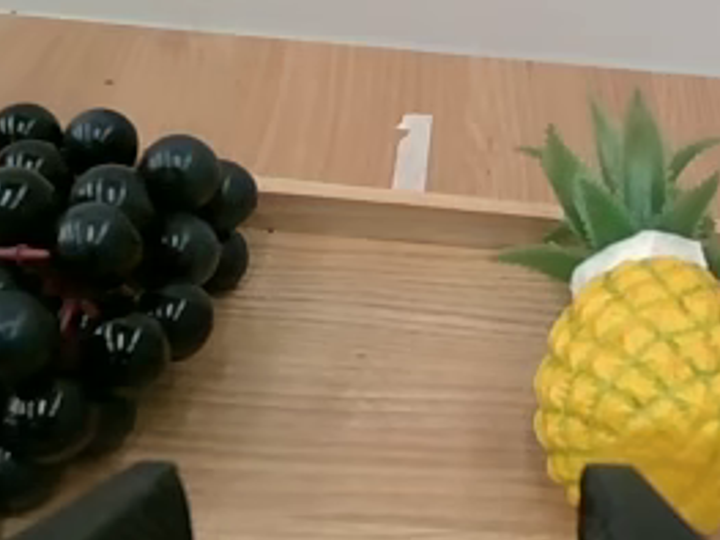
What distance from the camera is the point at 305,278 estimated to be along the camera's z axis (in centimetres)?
34.0

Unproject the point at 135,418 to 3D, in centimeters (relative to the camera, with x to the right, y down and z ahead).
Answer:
(-5.4, 3.6, 27.3)

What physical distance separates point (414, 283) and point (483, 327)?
2.9cm

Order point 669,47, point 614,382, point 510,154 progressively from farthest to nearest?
point 669,47, point 510,154, point 614,382

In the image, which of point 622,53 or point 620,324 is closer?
point 620,324

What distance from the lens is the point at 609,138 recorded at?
310 millimetres

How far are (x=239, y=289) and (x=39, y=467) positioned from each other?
9.7 cm

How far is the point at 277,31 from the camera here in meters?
0.491

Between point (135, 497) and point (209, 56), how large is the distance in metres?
0.377

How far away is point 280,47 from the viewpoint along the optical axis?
0.483m

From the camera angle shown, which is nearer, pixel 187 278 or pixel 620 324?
pixel 620 324

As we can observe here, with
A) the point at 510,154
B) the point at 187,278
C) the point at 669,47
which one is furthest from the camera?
the point at 669,47

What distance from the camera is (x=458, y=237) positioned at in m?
0.350

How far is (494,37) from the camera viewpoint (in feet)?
1.572

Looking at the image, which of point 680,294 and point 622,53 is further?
point 622,53

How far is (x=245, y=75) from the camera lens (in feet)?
1.519

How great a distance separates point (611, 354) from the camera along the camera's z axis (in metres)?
0.246

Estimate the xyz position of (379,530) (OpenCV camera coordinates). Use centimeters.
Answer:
(0.5, 6.3, 26.3)

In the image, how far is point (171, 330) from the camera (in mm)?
273

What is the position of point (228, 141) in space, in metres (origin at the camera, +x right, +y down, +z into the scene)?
(-0.050, -0.050, 0.420)

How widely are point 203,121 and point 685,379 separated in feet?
0.827

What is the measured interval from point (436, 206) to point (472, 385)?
0.225ft

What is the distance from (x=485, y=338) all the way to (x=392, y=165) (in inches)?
4.40
